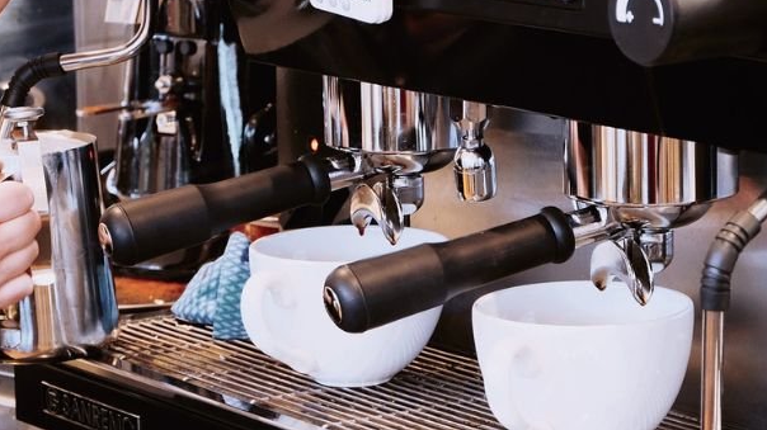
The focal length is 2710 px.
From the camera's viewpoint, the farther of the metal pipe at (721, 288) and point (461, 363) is point (461, 363).
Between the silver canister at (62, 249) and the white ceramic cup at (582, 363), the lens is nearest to the white ceramic cup.
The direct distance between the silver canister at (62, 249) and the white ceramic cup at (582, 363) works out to 1.3 ft.
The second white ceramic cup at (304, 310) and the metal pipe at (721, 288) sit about 1.2 ft from each other.
